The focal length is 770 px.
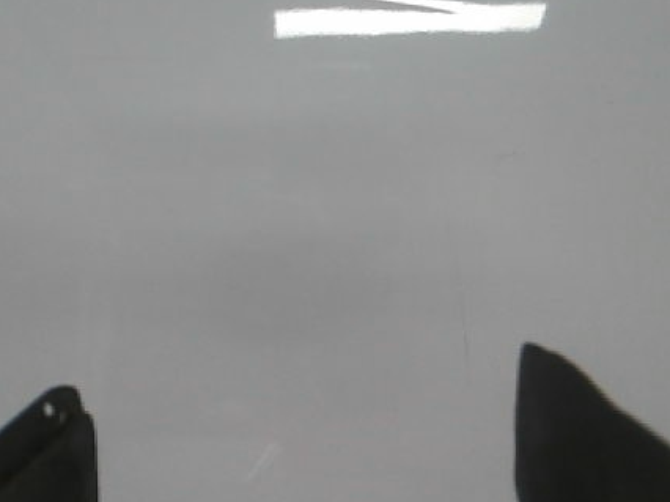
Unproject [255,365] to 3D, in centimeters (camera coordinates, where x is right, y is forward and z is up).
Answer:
(-4.1, 40.3, -6.0)

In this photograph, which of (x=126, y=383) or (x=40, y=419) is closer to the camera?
(x=40, y=419)

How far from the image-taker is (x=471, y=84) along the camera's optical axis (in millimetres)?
371

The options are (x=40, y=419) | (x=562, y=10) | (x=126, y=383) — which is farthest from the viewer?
(x=126, y=383)

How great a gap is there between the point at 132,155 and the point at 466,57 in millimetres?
169

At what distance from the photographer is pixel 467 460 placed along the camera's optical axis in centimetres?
41.6

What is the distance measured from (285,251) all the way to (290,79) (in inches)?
3.34

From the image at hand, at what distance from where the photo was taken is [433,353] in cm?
40.2

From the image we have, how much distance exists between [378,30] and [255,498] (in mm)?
252

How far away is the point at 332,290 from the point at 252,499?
4.95 inches

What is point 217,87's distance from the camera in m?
0.371

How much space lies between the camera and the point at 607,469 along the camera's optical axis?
89mm

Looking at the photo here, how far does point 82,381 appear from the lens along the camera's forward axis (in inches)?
16.01

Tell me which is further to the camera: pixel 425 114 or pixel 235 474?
pixel 235 474

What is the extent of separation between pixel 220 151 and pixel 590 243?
0.187 meters

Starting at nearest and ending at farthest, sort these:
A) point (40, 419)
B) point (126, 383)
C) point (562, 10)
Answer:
point (40, 419)
point (562, 10)
point (126, 383)

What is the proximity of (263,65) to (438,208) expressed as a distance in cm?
11.0

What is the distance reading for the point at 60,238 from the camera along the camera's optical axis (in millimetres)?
389

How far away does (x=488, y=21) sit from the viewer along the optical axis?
14.37 inches

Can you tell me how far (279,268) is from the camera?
0.391 metres

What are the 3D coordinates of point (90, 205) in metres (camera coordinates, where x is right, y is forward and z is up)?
(-0.123, 0.384, 0.023)

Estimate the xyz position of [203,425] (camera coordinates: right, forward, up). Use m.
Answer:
(-0.070, 0.412, -0.093)

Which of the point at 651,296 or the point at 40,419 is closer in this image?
the point at 40,419
